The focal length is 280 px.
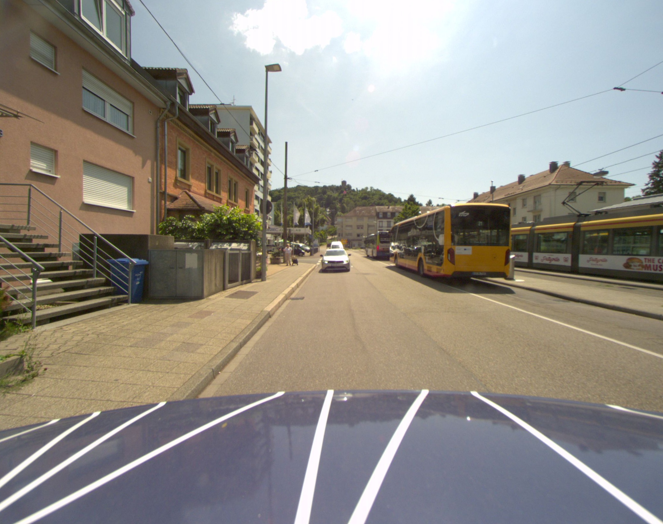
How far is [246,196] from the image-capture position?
24.2 m

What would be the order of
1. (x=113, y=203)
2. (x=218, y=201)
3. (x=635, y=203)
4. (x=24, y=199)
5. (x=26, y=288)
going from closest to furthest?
(x=26, y=288)
(x=24, y=199)
(x=113, y=203)
(x=218, y=201)
(x=635, y=203)

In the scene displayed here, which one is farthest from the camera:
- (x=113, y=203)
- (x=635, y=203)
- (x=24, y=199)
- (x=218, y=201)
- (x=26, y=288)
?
(x=635, y=203)

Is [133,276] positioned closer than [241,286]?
Yes

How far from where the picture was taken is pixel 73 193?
26.1ft

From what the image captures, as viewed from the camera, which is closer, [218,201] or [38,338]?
[38,338]

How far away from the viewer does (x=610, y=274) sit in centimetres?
1336

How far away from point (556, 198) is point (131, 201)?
48463 millimetres

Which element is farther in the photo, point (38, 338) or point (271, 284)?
point (271, 284)

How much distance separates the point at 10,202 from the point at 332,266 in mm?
13553

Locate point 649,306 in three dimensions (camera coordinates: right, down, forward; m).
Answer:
(8.60, 1.20, 7.66)

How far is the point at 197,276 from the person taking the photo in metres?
7.01

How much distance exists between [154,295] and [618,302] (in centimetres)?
1281

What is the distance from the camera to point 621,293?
10500 mm

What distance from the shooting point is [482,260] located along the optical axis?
10589 mm

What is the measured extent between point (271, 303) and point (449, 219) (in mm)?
7320

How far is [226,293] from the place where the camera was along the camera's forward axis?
8.85 meters

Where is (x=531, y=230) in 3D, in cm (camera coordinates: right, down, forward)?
(1343, -211, 1884)

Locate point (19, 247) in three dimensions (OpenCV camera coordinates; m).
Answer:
(-6.39, -0.30, 5.69)

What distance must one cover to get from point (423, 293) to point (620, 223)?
35.6ft

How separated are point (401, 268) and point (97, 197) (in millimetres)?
16605

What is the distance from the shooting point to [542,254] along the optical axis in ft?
58.1

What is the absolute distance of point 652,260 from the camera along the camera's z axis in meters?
11.6
